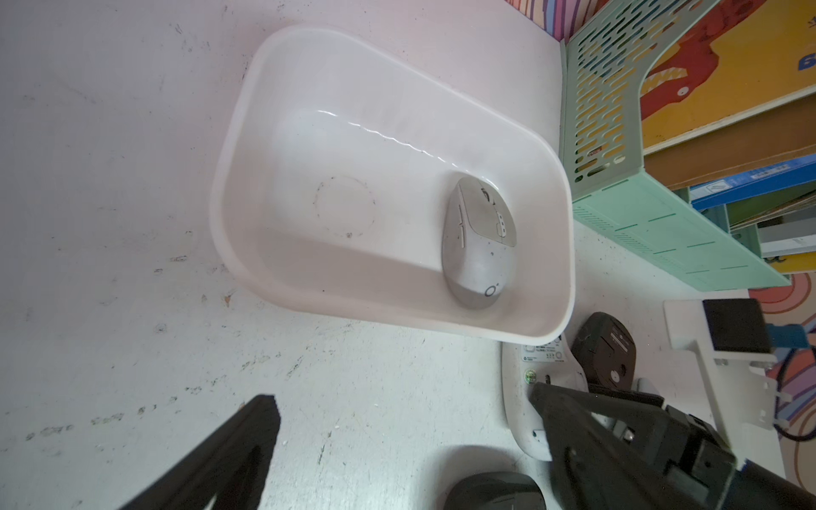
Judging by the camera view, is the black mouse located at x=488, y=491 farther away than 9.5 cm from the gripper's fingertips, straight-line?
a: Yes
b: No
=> a
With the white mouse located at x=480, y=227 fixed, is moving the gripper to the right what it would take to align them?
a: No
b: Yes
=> b
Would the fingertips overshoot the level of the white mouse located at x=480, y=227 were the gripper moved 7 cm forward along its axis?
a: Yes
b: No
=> b
